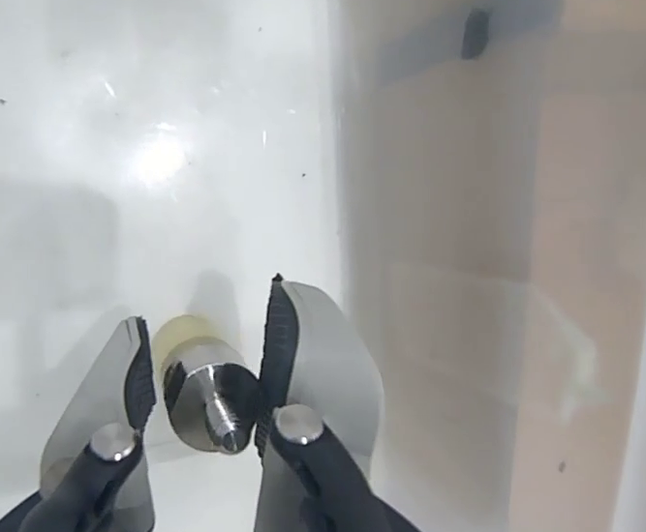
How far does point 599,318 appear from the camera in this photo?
0.309 ft

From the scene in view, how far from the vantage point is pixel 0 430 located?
0.13 metres

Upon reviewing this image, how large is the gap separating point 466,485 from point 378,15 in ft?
0.44

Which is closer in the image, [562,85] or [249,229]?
[562,85]

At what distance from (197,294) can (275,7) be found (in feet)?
0.30

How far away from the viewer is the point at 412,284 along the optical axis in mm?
142

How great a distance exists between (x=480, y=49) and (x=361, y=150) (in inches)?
2.00

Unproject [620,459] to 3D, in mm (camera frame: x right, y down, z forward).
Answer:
(57, 37, 94)

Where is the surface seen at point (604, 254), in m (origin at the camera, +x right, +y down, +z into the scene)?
(0.050, -0.002, 0.092)

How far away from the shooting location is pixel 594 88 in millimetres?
89

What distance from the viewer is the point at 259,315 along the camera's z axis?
0.527 ft

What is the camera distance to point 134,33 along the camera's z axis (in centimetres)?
13.1

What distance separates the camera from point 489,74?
0.355 feet

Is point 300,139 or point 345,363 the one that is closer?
point 345,363

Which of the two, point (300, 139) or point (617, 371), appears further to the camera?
point (300, 139)

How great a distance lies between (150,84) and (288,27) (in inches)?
1.83

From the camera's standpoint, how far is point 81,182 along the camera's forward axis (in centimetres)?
13.0

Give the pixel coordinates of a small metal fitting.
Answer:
[202,395]
